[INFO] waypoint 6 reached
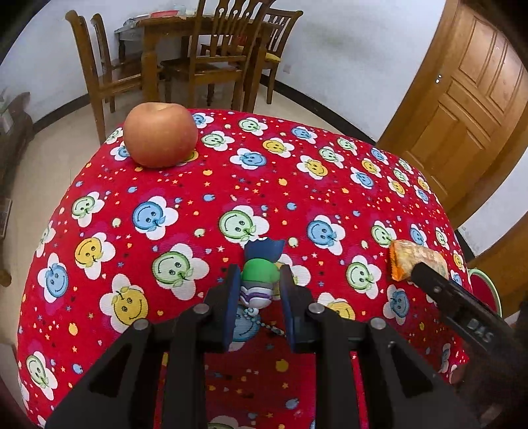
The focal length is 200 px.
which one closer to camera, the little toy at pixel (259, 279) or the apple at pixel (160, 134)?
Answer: the little toy
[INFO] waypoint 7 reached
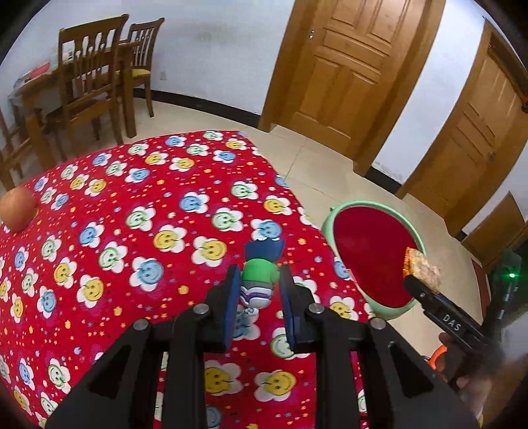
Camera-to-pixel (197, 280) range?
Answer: 189 millimeters
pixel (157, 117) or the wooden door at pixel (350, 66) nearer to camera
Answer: the wooden door at pixel (350, 66)
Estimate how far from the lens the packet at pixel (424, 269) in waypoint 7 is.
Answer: 188 millimeters
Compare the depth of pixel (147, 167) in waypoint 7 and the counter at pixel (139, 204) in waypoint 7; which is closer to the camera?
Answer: the counter at pixel (139, 204) in waypoint 7
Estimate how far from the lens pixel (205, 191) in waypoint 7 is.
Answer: 268 millimeters
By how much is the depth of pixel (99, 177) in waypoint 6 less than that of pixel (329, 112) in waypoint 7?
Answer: 1335 millimeters
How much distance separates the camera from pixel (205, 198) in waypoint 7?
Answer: 260 millimeters
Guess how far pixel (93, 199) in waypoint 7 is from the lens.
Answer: 213 millimeters
